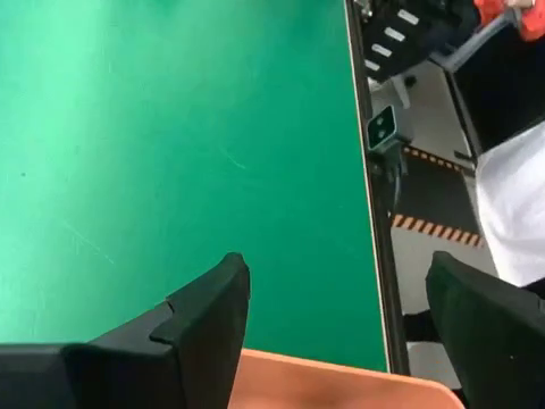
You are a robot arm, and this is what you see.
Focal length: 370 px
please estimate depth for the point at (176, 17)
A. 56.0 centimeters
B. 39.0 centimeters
B
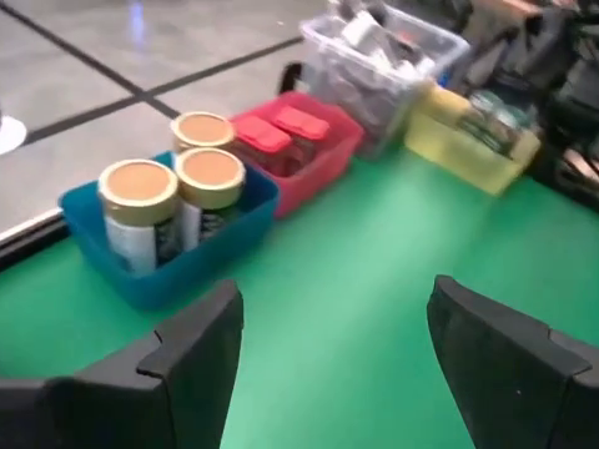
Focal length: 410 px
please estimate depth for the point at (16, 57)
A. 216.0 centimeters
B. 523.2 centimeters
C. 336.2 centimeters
A
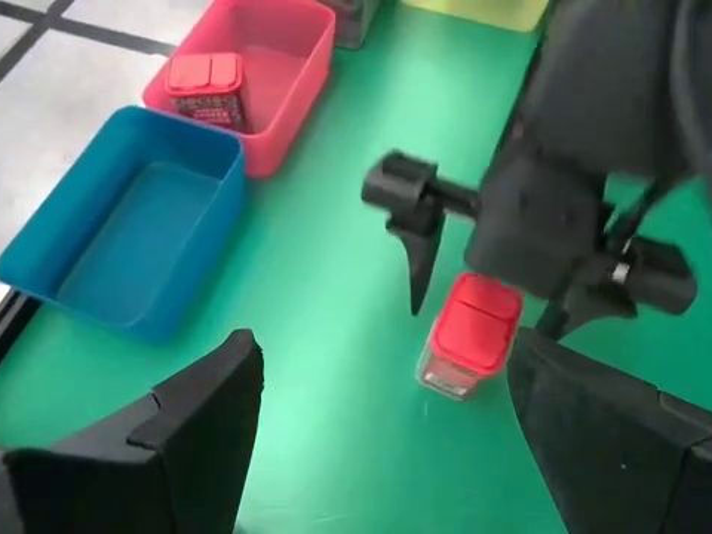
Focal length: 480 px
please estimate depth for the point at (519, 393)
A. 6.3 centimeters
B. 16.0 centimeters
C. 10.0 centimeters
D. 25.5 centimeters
C
